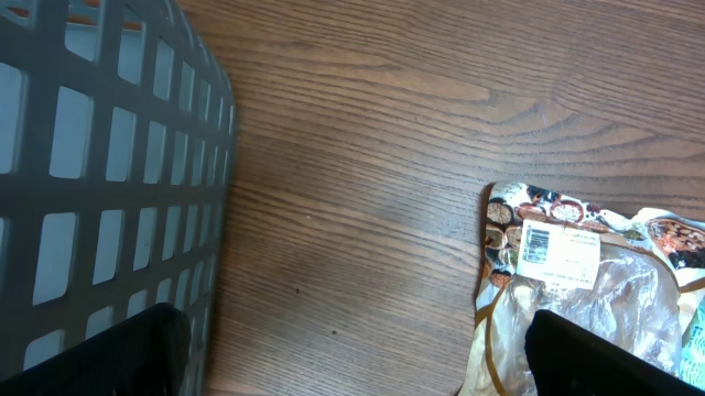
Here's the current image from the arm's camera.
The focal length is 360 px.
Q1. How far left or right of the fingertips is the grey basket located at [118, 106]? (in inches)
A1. 3.4 to the left

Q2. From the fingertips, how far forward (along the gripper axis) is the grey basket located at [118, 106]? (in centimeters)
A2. 6.3

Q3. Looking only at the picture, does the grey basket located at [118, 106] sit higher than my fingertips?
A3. yes

